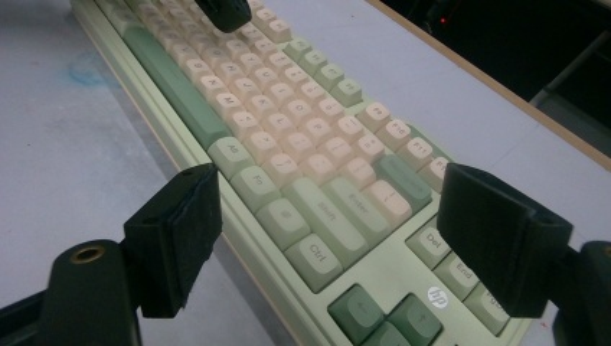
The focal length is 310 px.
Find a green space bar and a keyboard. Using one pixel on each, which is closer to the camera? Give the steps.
Green space bar: at (206, 126), depth ≈ 17.3 cm
Keyboard: at (255, 107), depth ≈ 19.3 cm
Depths: 17.3 < 19.3
Answer: green space bar
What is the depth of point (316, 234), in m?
0.15
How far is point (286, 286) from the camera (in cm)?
13.6
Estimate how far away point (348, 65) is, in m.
0.33
